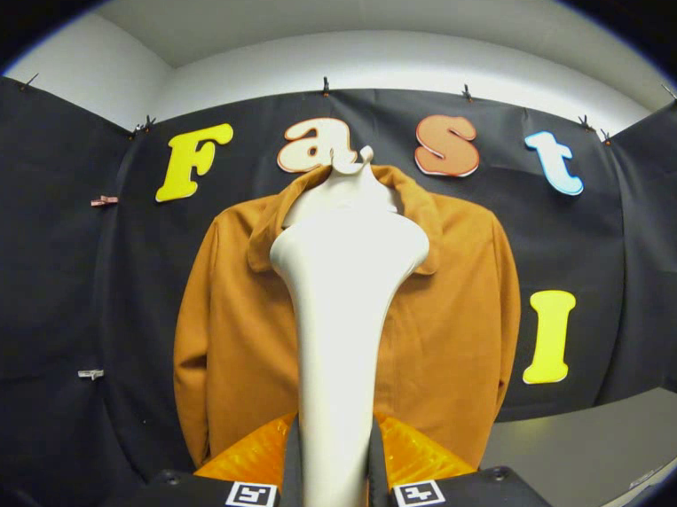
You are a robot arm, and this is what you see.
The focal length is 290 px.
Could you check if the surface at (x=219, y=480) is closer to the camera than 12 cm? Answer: Yep.
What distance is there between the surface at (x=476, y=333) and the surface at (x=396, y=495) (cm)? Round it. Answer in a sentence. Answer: The distance is about 26 cm.
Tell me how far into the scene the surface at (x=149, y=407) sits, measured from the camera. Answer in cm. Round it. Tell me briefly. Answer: Maybe 67 cm.
